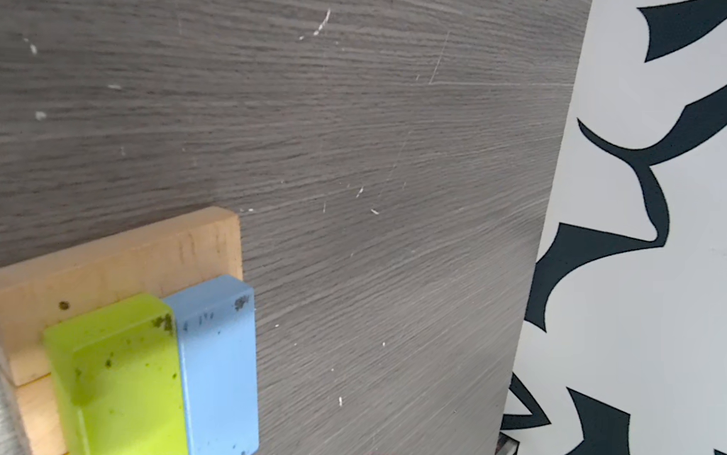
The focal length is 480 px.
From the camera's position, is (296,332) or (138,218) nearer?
(138,218)

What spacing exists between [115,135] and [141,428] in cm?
7.6

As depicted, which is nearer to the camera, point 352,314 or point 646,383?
point 352,314

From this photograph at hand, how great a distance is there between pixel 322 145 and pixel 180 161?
0.228ft

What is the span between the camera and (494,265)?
40.5cm

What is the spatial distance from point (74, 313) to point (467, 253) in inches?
11.05

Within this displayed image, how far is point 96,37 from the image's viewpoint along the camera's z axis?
0.116 meters

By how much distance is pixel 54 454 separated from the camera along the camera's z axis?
11.0cm

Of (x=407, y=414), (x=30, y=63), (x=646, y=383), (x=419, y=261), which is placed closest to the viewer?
(x=30, y=63)

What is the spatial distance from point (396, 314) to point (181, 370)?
0.176 meters

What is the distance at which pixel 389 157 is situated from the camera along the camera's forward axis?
0.244 metres

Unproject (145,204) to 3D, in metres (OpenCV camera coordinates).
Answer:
(-0.067, -0.007, 0.136)

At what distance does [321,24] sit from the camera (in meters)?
0.185

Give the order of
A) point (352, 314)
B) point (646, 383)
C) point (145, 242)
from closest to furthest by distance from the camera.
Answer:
point (145, 242)
point (352, 314)
point (646, 383)

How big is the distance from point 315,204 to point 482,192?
17.6 cm

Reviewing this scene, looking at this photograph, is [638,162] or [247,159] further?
[638,162]

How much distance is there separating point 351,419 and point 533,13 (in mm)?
271

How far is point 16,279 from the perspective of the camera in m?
0.100

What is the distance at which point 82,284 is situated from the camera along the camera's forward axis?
11.0 cm

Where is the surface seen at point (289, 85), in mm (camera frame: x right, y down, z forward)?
(-29, -48, 177)

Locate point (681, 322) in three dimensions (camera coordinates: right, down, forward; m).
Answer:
(0.285, 0.086, 0.499)

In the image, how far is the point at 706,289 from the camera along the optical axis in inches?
19.12

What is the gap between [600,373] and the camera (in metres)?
0.541
